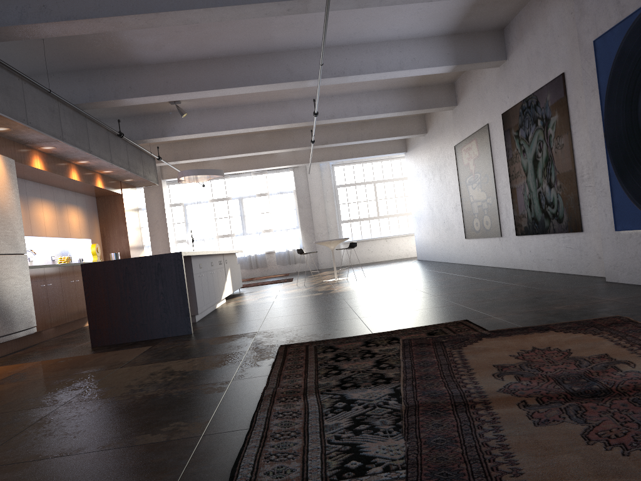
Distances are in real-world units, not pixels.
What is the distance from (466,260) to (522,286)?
5.76m

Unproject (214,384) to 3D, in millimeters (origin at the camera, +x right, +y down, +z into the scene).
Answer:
(-856, 873, 3662)

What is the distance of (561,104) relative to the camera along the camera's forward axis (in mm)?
7469

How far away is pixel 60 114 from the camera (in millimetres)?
7774

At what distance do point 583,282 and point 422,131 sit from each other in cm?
894

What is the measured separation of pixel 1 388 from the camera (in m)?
4.48

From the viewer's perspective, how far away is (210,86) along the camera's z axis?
8.71 metres

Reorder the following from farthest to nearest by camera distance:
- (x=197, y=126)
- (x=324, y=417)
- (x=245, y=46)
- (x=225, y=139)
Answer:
1. (x=225, y=139)
2. (x=197, y=126)
3. (x=245, y=46)
4. (x=324, y=417)

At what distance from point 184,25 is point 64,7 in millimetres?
1895

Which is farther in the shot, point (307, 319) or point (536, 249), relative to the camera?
point (536, 249)

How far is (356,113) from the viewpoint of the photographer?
11804 millimetres

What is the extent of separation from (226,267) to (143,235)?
10382 mm

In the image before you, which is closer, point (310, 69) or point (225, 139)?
point (310, 69)

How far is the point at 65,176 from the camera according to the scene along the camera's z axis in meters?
8.90

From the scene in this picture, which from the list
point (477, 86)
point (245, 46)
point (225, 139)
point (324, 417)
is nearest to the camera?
point (324, 417)

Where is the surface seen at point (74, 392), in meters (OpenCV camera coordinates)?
(-1.93, 1.00, 3.98)

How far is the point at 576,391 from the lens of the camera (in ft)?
8.15

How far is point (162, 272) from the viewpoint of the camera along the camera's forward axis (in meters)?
6.39

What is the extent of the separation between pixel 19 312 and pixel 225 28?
15.0ft

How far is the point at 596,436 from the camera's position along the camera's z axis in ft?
6.45

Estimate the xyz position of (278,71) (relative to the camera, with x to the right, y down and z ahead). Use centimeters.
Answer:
(-104, -287, 878)

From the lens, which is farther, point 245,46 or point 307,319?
point 245,46

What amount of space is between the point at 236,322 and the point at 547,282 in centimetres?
399
